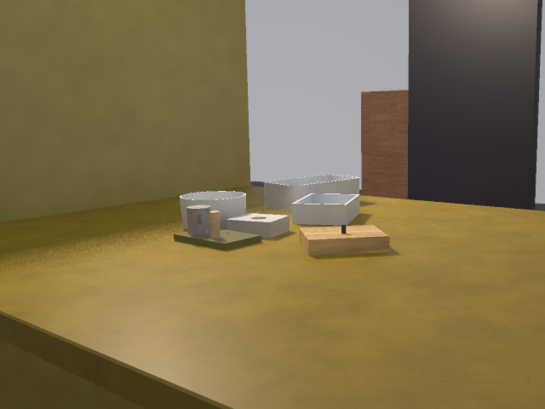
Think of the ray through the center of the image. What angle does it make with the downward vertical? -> 82 deg.
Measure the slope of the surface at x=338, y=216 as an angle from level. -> 90 deg.
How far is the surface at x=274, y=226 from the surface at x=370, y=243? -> 17.5 cm.
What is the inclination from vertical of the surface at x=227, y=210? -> 4 deg.
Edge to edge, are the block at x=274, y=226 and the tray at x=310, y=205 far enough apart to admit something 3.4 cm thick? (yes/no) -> Yes.
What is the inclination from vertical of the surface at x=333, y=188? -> 0 deg.
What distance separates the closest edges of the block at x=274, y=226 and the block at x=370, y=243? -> 5.4 cm.
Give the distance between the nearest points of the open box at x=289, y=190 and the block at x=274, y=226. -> 16.5 cm.
